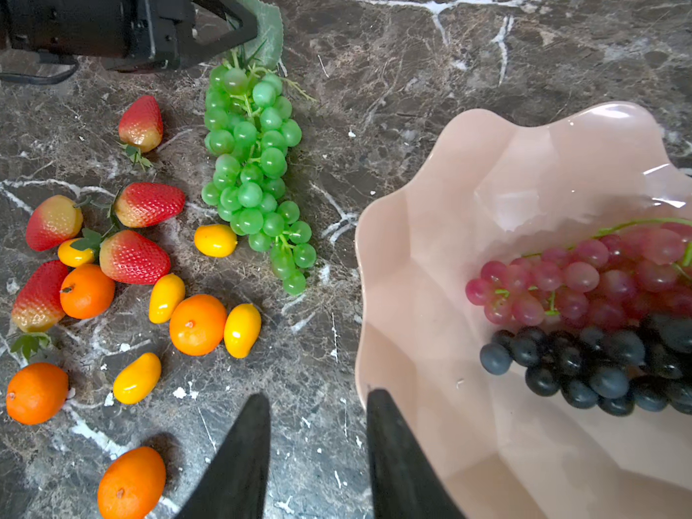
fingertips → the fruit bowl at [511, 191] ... 22.0 cm
